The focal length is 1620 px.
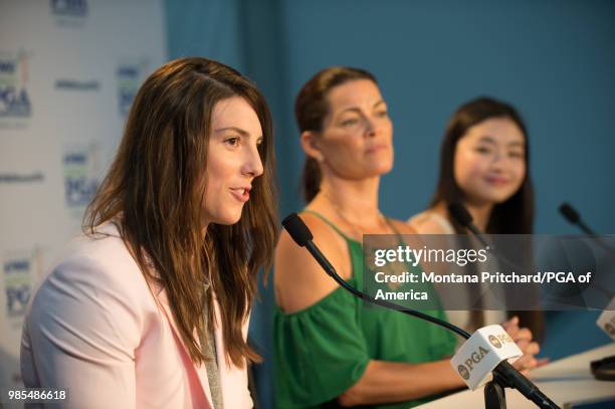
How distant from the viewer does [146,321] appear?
3682 millimetres

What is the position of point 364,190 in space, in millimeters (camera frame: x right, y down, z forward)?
(214, -53, 6109)

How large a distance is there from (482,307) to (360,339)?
128 cm

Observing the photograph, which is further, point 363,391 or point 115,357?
point 363,391

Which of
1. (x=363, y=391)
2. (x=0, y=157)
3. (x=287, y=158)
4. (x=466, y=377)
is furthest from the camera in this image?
(x=287, y=158)

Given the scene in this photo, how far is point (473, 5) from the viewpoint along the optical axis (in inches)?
299

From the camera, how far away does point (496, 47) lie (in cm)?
760

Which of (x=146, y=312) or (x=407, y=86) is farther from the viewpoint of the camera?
(x=407, y=86)

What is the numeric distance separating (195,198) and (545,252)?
2.98ft

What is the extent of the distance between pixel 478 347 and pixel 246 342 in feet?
4.27

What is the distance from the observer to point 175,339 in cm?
383

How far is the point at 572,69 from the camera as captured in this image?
24.8ft

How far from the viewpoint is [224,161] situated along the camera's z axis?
156 inches

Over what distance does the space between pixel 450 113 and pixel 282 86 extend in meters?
1.01

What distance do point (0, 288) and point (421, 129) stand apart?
2137 mm

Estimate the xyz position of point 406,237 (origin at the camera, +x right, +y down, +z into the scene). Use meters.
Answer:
(0.30, 0.10, 4.92)

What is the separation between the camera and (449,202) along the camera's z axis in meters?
7.23

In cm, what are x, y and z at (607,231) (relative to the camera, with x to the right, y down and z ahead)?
(141, 13, 761)

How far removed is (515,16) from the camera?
24.8ft

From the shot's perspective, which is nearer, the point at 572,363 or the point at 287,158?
the point at 572,363

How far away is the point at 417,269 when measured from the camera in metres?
3.96

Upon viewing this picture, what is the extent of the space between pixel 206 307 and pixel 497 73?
12.0 feet

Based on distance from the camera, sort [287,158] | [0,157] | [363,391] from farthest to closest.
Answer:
[287,158] > [0,157] > [363,391]
